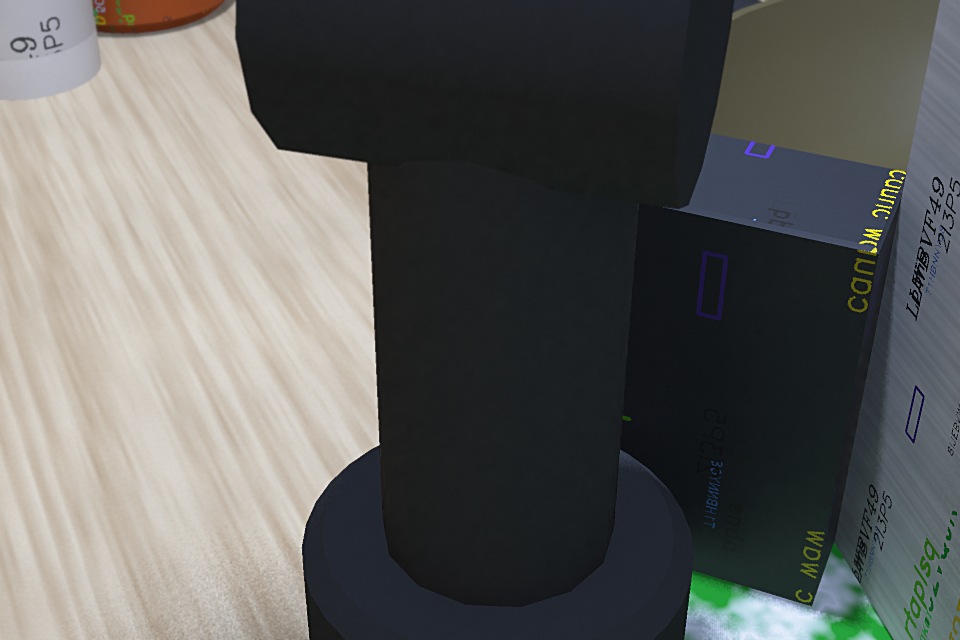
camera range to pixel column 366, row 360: 373 mm
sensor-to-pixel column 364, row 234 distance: 424 mm
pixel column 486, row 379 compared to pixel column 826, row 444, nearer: Pixel column 486, row 379
